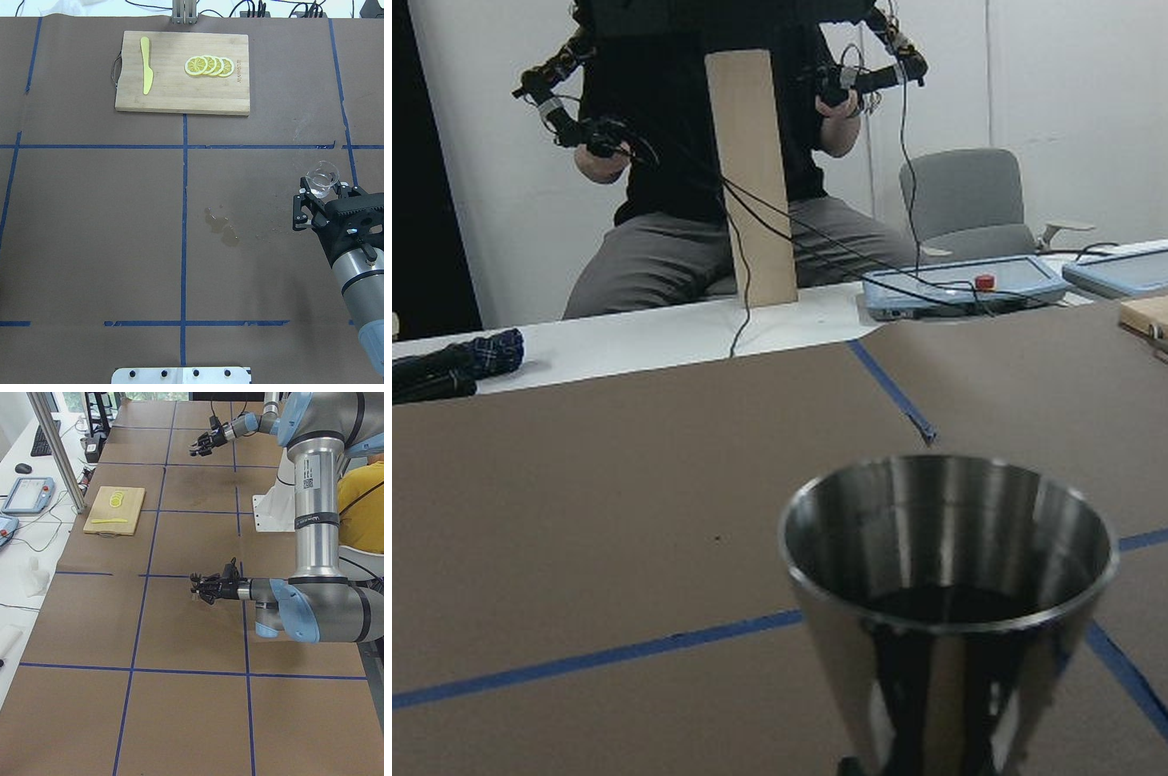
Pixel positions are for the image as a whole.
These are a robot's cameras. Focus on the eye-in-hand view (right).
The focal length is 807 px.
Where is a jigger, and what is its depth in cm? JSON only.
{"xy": [945, 589], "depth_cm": 19.5}
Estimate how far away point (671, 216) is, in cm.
160.7
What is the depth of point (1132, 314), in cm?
70.7
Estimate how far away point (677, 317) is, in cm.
132.0
